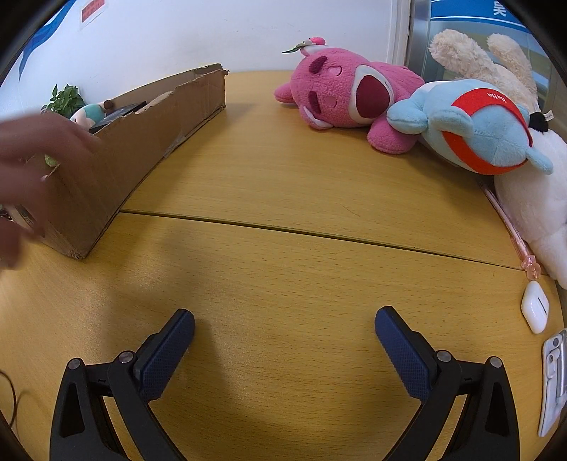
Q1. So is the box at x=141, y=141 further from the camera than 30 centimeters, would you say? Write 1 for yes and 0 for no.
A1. 0

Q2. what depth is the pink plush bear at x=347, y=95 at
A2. 19.1 centimeters

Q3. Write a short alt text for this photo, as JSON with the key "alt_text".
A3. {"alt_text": "A gripper above a wooden table with plush toys at the back and an open box on the left"}

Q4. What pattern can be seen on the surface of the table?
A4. wood grain

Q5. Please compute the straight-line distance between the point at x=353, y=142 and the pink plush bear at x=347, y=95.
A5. 5.9 centimeters

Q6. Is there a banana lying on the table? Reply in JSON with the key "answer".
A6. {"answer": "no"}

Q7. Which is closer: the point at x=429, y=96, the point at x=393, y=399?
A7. The point at x=393, y=399

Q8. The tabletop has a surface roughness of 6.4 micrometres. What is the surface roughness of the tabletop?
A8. 6.4 micrometres

